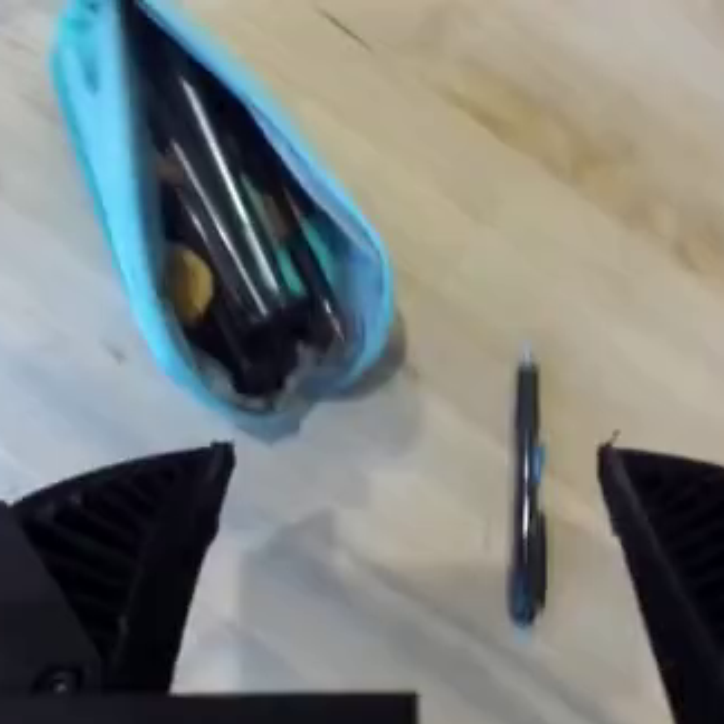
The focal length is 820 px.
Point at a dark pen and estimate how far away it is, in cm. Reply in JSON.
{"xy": [526, 483], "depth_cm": 40.2}
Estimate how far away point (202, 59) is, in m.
0.332
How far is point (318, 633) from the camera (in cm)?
39.0
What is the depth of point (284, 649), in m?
0.387
